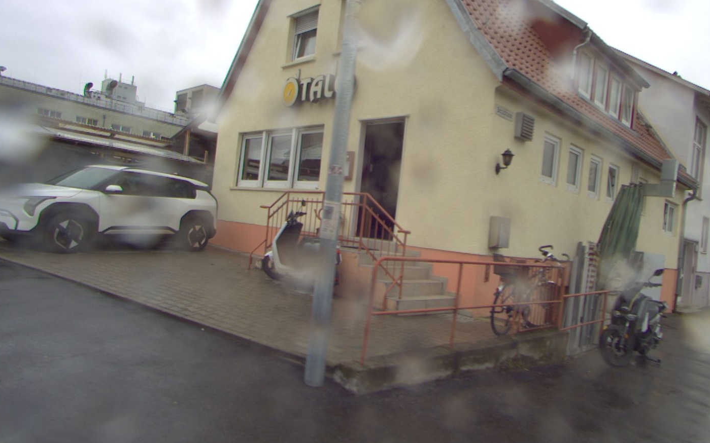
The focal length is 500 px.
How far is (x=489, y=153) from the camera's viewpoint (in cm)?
743

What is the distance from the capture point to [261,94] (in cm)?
1209

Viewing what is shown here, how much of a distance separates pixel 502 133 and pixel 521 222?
1.52 meters

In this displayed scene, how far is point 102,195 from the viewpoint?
914 centimetres

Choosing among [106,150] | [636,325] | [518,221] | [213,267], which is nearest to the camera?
[636,325]

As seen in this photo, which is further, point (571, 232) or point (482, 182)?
point (571, 232)

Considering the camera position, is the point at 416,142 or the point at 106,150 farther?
the point at 106,150

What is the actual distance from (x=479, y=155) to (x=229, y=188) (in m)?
7.21

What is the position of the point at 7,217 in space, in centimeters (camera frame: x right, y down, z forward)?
(-549, -6, 820)

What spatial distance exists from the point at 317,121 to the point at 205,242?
354cm

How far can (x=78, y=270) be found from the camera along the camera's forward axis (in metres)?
7.31

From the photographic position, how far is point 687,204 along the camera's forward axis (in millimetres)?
15390

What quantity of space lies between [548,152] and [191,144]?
9.84m

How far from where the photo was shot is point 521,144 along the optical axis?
26.4ft

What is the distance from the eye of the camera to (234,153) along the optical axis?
12772 mm

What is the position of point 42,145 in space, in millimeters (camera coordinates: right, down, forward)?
(-6678, -1575, 11046)

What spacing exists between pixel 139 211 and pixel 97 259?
139cm

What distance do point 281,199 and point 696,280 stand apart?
15858 millimetres

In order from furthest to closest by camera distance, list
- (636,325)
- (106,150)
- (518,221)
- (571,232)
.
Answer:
(106,150) > (571,232) > (518,221) > (636,325)

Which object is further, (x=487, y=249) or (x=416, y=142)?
(x=416, y=142)

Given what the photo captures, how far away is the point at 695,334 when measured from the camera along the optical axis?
1146 centimetres

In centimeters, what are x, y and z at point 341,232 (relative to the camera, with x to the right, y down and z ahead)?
(-11, 9, 409)

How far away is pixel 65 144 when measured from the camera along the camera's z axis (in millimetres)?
12633
